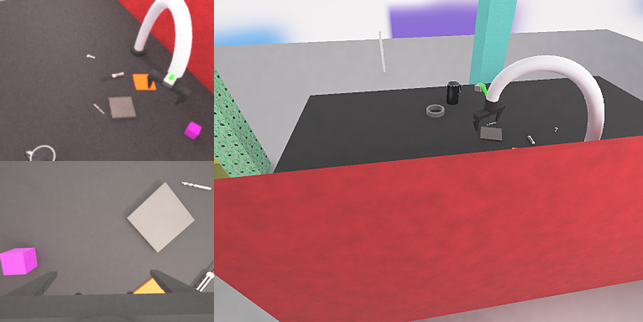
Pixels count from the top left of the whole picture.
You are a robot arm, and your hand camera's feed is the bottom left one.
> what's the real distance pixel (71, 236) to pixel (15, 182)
14.5 centimeters
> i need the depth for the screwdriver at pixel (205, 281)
27.7 centimeters
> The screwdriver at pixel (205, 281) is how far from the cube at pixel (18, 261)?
39.0 centimeters
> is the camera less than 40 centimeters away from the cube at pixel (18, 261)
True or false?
true
